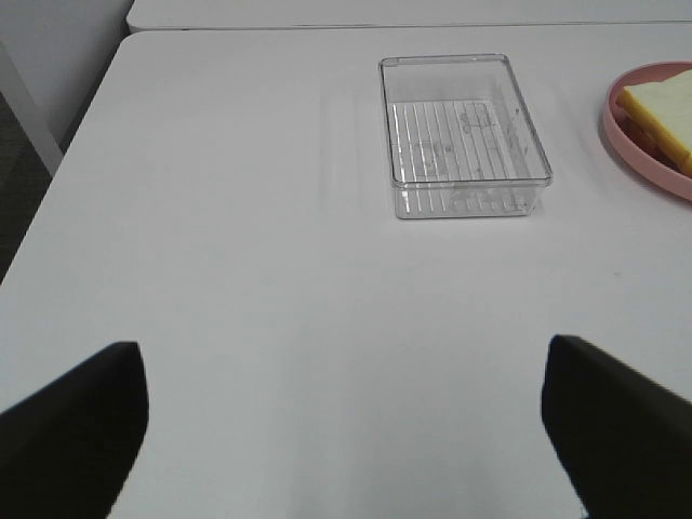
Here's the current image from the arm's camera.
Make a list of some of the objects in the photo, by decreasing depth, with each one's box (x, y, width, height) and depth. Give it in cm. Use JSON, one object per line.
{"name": "pink plate", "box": [602, 62, 90, 139], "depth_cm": 54.8}
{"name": "wire dish rack", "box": [381, 55, 170, 163], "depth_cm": 54.7}
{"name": "bread slice", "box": [616, 69, 76, 108], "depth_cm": 51.6}

